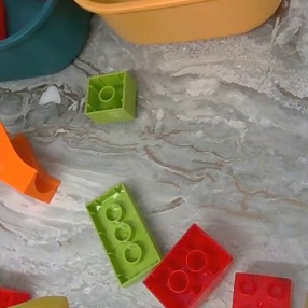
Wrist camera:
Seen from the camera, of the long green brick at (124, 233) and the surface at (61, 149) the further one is the surface at (61, 149).
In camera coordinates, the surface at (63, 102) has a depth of 35.5 centimetres.
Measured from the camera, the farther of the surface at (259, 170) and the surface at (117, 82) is the surface at (117, 82).
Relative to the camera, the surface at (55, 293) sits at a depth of 29.8 centimetres.
